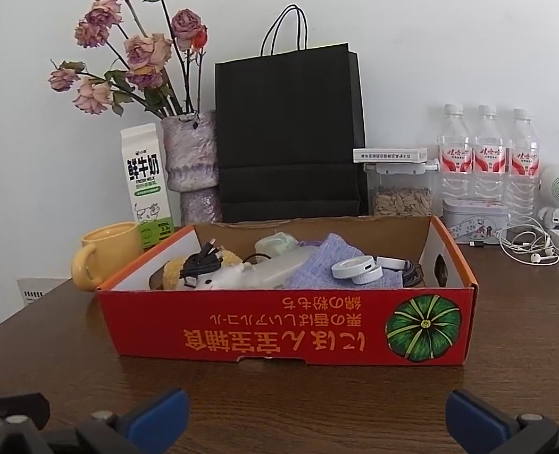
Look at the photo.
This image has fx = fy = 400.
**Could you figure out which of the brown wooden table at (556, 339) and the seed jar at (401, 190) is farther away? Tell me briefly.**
The seed jar.

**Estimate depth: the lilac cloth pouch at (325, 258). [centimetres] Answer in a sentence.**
Its depth is about 36.5 centimetres.

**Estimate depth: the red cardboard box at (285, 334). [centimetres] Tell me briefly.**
Maybe 30.2 centimetres.

